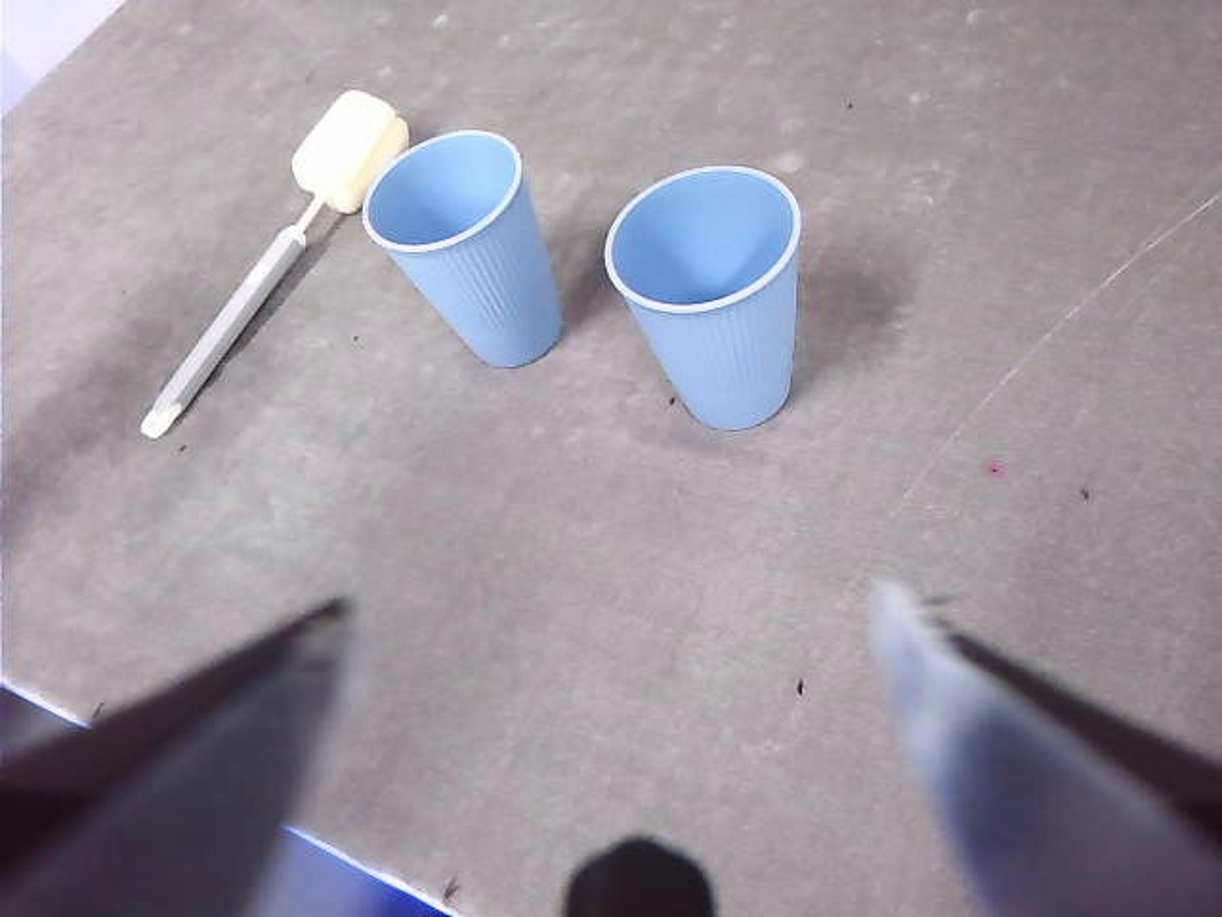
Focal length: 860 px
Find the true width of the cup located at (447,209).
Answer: About 0.071 meters, judging by the image.
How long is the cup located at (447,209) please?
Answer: 0.119 meters or so.
